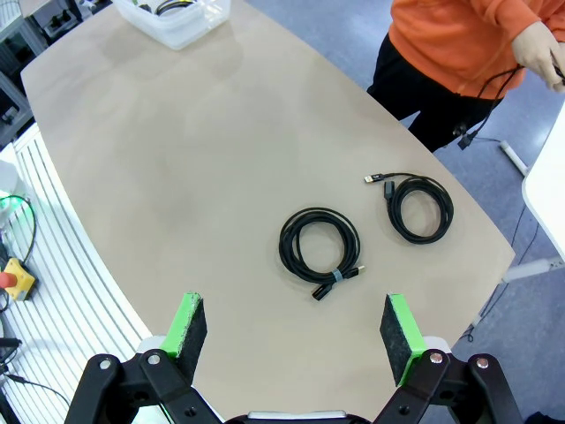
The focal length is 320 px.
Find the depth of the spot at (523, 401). 121.2cm
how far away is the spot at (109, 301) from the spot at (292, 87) 60.0cm
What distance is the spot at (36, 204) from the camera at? 67.0cm
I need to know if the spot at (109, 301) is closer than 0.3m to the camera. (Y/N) N
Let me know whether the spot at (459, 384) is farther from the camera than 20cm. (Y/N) N
